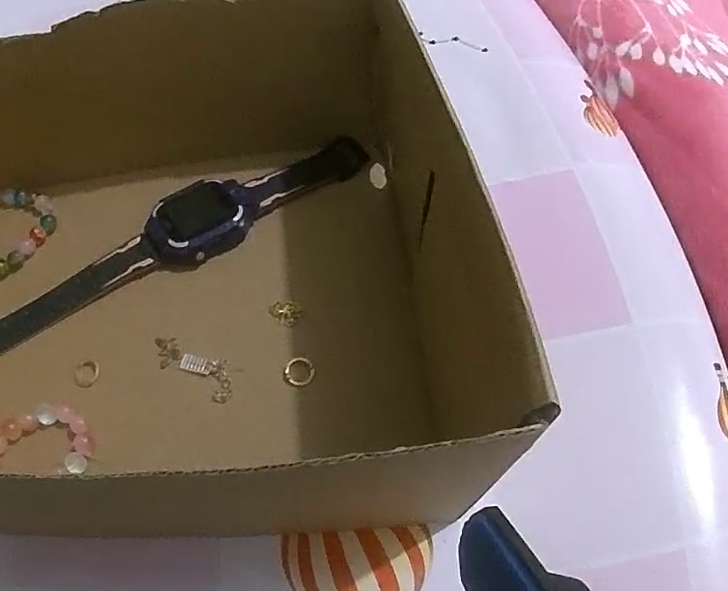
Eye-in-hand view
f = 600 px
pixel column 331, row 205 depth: 313mm
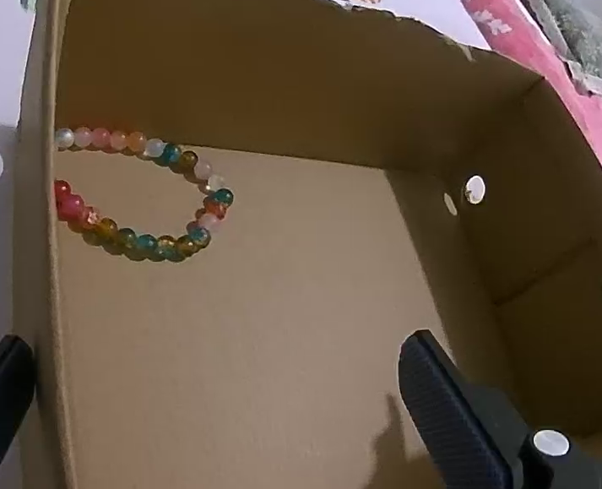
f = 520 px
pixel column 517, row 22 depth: 601mm
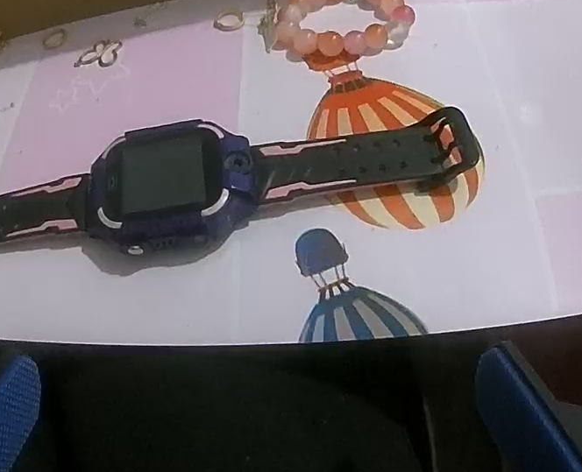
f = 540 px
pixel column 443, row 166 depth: 166mm
